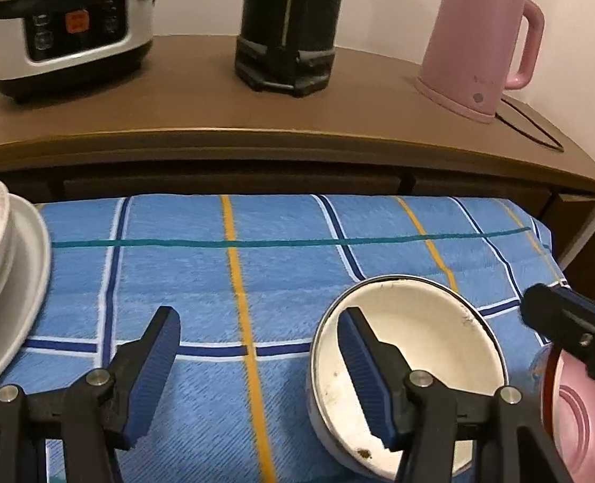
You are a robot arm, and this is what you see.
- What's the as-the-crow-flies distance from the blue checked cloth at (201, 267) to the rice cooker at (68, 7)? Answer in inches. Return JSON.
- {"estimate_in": 10.3}
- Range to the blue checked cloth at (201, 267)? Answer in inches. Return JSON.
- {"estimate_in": 7.8}
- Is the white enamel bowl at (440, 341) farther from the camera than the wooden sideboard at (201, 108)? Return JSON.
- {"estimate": false}
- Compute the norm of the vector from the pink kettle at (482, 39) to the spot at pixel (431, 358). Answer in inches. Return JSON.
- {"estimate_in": 16.7}
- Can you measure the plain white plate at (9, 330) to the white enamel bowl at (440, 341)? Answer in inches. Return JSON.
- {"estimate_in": 9.7}
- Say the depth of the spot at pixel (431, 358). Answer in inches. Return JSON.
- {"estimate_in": 6.6}
